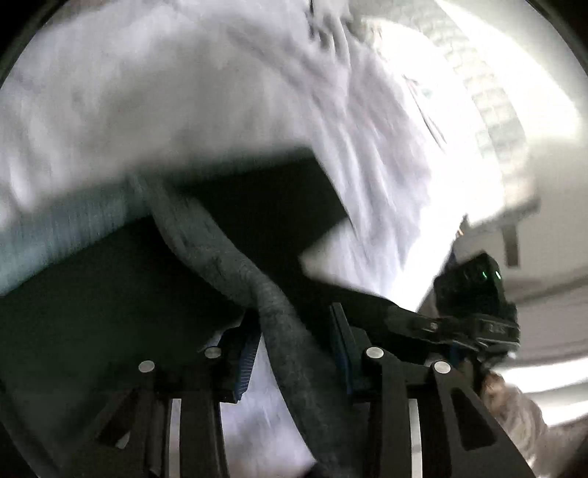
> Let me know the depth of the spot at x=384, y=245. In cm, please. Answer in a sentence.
From the lens, the spot at x=384, y=245 is about 40.3 cm away.
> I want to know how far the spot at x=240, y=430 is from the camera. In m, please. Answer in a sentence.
In this image, the depth of the spot at x=240, y=430 is roughly 0.184 m.
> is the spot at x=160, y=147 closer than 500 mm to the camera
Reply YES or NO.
YES
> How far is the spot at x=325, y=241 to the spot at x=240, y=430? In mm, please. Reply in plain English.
Straight-line distance, the spot at x=325, y=241 to the spot at x=240, y=430: 265 mm.
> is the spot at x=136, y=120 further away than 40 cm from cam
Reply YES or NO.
NO
